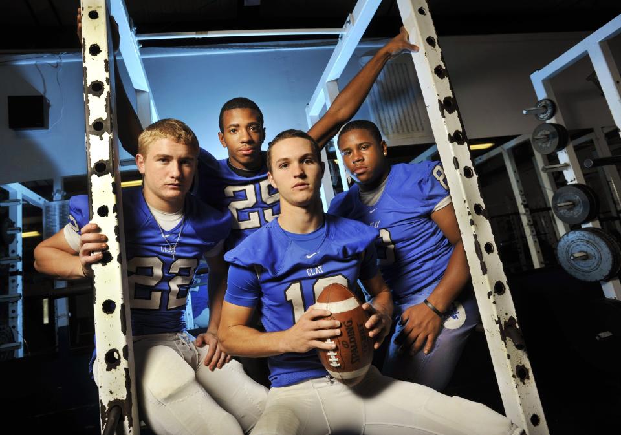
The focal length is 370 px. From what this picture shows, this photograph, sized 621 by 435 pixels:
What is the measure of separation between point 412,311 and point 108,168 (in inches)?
47.8

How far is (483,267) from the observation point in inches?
43.8

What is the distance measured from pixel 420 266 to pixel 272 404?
3.02ft

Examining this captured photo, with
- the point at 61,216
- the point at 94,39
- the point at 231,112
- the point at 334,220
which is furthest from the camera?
the point at 61,216

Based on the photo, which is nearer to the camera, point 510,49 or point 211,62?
point 211,62

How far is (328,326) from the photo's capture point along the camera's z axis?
101 centimetres

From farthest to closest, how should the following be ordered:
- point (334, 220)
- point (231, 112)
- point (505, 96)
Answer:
point (505, 96), point (231, 112), point (334, 220)

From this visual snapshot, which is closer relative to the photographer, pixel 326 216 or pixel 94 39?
pixel 94 39

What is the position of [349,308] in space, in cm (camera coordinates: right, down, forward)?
(11, 26, 106)

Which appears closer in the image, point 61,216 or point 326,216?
point 326,216

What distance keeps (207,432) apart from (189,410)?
8cm

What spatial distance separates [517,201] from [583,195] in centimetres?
218

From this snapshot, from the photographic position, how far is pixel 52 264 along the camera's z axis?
1.18m

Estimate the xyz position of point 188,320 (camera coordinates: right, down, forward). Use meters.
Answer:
(-1.10, 0.94, 3.32)

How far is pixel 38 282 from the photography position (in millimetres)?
5996

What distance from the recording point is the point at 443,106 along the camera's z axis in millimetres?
1202

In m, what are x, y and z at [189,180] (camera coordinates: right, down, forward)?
(-0.44, -0.13, 1.32)

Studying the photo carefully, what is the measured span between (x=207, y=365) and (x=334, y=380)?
473 millimetres

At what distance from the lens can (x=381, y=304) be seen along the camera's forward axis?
130 cm

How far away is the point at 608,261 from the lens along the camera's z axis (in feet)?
9.12

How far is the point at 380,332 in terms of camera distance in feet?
3.68

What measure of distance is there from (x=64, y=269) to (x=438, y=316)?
4.51ft

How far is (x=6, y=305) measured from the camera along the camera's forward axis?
437 centimetres
